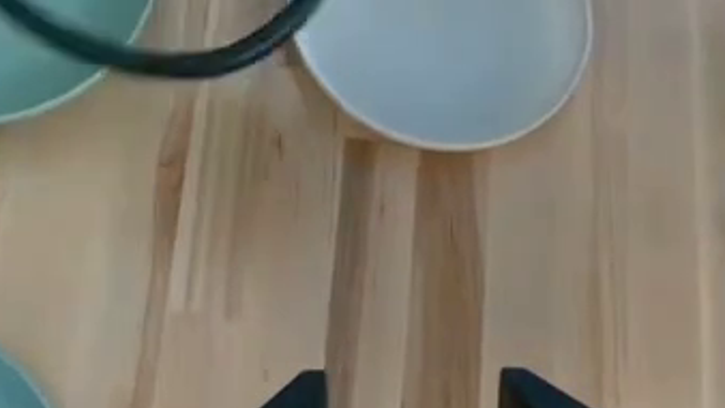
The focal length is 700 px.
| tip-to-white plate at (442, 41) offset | 4.3 centimeters to the right; 4.2 centimeters up; 35.7 centimeters forward |
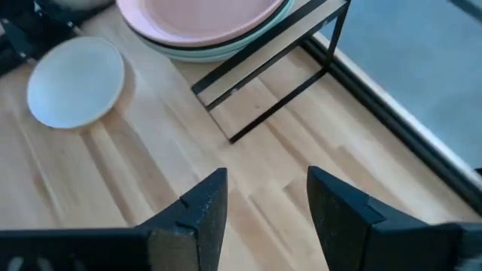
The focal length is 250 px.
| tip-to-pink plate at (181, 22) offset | 7.5 centimeters to the left; 7.6 centimeters up; 17.2 centimeters forward |
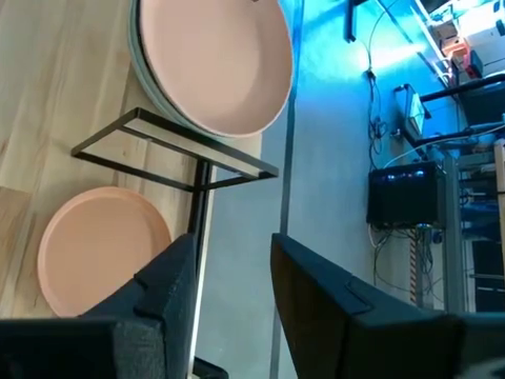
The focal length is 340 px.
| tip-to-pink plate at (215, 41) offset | 0.2 centimeters to the left; 7.7 centimeters up; 31.9 centimeters forward |
